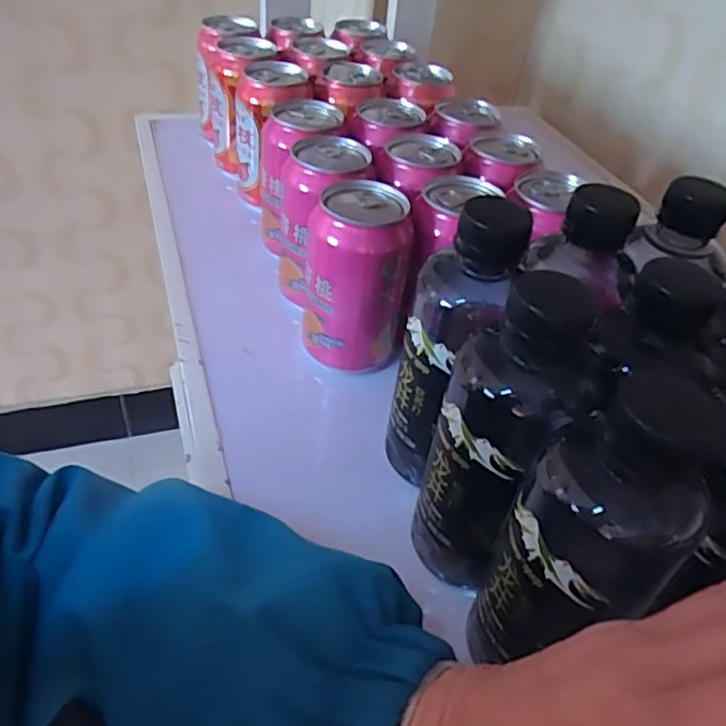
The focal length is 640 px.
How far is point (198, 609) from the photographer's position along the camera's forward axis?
225mm

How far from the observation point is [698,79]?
63.4 cm

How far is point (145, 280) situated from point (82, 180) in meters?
0.200

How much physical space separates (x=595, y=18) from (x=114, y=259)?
0.813 meters

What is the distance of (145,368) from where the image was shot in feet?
4.133

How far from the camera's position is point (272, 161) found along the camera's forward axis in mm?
469

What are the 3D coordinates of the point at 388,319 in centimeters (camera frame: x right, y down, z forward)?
(1.6, -2.8, 40.9)

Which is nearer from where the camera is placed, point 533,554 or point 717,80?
point 533,554

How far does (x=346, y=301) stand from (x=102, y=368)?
98.3 centimetres

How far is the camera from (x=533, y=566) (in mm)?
232

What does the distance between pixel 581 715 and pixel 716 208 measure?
0.256 m

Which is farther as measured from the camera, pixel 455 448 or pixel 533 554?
pixel 455 448

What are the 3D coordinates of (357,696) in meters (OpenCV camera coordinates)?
(-0.002, 0.105, 0.203)

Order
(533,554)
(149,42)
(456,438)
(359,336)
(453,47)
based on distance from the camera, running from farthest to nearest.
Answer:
(149,42) > (453,47) > (359,336) > (456,438) > (533,554)

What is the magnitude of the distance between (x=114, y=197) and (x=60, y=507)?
33.23 inches

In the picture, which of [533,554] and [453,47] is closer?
[533,554]

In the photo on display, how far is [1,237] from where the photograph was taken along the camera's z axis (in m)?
0.977

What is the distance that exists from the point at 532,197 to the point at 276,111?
0.192 m

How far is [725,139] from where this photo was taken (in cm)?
57.7

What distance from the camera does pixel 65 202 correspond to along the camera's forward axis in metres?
1.015

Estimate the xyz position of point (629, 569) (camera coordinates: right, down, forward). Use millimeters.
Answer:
(88, 68, 212)

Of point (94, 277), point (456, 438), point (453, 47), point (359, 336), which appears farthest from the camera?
point (94, 277)

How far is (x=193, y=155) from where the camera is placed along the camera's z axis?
2.179ft
